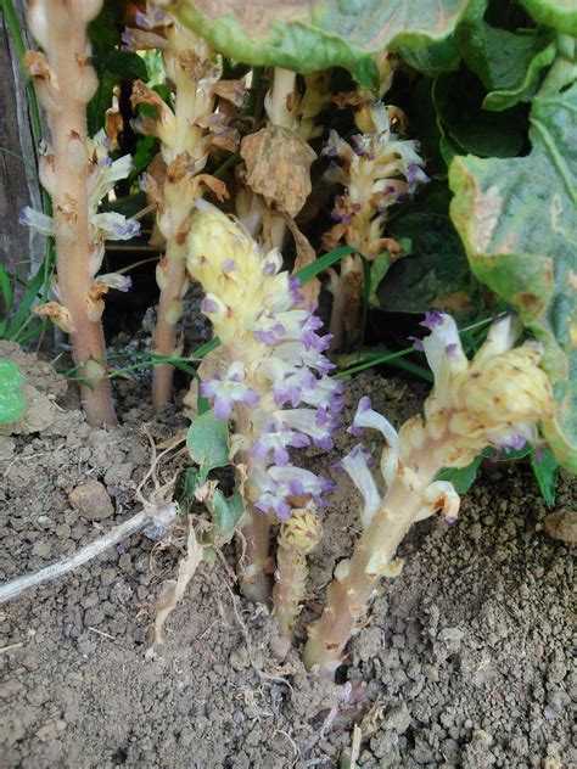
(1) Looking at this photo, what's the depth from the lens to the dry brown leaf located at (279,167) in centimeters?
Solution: It's 59.5 cm away.
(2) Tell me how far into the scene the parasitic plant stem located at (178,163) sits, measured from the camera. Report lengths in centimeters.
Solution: About 58.2 cm.
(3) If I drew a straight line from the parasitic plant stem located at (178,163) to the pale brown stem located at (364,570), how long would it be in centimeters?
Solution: Best guess: 20.6 cm.
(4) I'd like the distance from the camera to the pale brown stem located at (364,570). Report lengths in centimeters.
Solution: It's roughly 53.7 cm from the lens.
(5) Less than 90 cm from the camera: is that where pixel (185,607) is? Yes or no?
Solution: Yes
